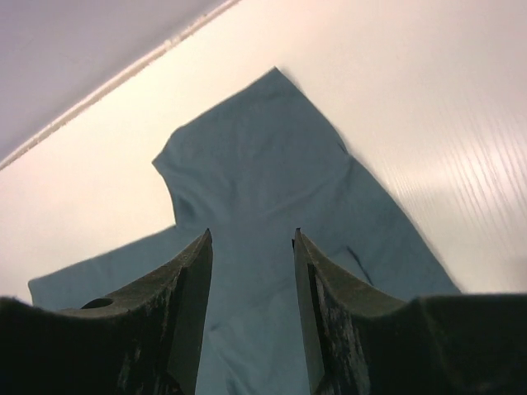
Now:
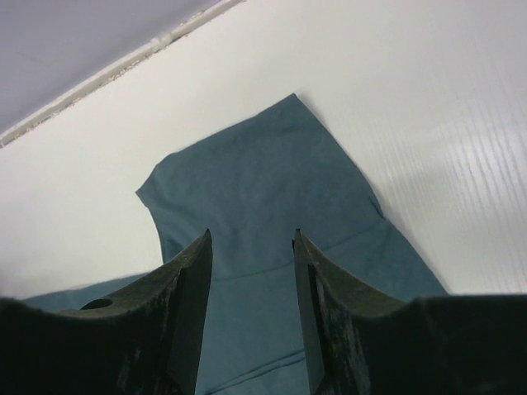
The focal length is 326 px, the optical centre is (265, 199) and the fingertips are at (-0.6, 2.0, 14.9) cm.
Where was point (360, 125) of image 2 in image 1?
[327, 86]
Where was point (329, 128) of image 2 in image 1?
[304, 91]
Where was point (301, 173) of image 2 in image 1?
[283, 130]
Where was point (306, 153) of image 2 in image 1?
[287, 113]
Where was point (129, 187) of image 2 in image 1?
[146, 157]
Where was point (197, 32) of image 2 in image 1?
[201, 32]
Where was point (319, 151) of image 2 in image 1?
[297, 111]
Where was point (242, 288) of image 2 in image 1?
[240, 232]
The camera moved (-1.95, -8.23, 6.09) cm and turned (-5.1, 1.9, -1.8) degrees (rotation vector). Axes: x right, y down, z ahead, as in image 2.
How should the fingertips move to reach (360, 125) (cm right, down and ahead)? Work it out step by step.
In image 1: (327, 86)
Lens distortion: small
With the camera's turn undone = (327, 86) rotated by (5.1, -1.9, 1.8) degrees = (322, 55)
Disparity in y = 55 - 125 = -70 px
Pixels from centre = 55 - 199 = -144 px
Depth = (focal length · move down - pixels from centre · move ahead) / disparity = (326 · (-8.23) - (-144) · 6.09) / (-70) = (-2682.98 - (-876.96)) / (-70) = -1806.02 / (-70) = 25.8 cm
Right of the camera = (x - centre x) · depth / focal length = (360 - 265) · 25.8 / 326 = 7.5 cm
Down from the camera = (y - centre y) · depth / focal length = (125 - 199) · 25.8 / 326 = -5.9 cm
From the fingertips = (right, down, depth) - fingertips = (7.5, -5.9, 25.8) - (-0.6, 2.0, 14.9) = (8.1, -7.9, 10.9) cm
Between the fingers? no
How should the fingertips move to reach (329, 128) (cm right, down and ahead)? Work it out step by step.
In image 1: (304, 91)
Lens distortion: small
With the camera's turn undone = (304, 91) rotated by (5.1, -1.9, 1.8) degrees = (298, 59)
Disparity in y = 59 - 128 = -69 px
Pixels from centre = 59 - 199 = -140 px
Depth = (focal length · move down - pixels from centre · move ahead) / disparity = (326 · (-8.23) - (-140) · 6.09) / (-69) = (-2682.98 - (-852.6)) / (-69) = -1830.38 / (-69) = 26.5 cm
Right of the camera = (x - centre x) · depth / focal length = (329 - 265) · 26.5 / 326 = 5.2 cm
Down from the camera = (y - centre y) · depth / focal length = (128 - 199) · 26.5 / 326 = -5.8 cm
From the fingertips = (right, down, depth) - fingertips = (5.2, -5.8, 26.5) - (-0.6, 2.0, 14.9) = (5.8, -7.8, 11.6) cm
Between the fingers? no
